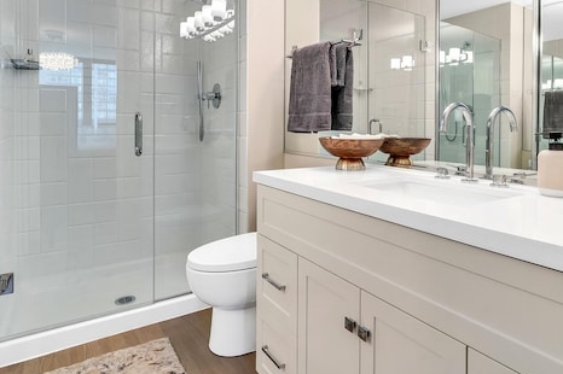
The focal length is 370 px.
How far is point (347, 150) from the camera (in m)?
1.618
